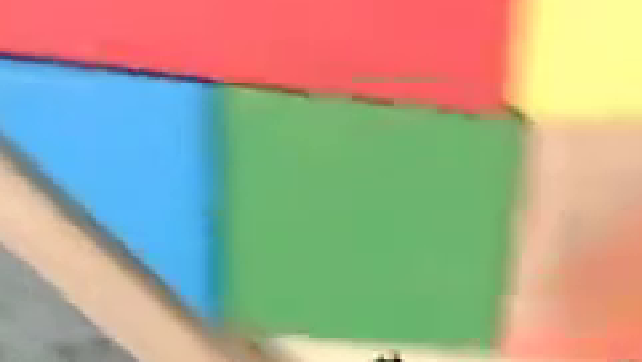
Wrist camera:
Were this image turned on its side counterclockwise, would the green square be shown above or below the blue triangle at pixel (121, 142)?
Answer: Above
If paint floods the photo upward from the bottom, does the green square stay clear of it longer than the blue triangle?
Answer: No
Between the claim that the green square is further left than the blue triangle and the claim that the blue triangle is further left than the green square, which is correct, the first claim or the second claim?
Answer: The second claim
